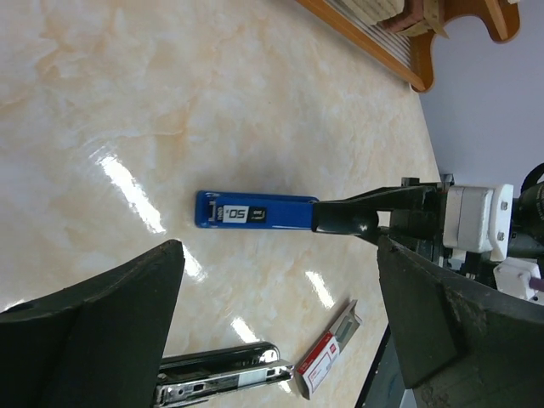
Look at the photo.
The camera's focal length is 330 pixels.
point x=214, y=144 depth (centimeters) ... 30
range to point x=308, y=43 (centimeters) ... 40
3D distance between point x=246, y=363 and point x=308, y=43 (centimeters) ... 36
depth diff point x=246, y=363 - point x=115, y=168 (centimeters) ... 7
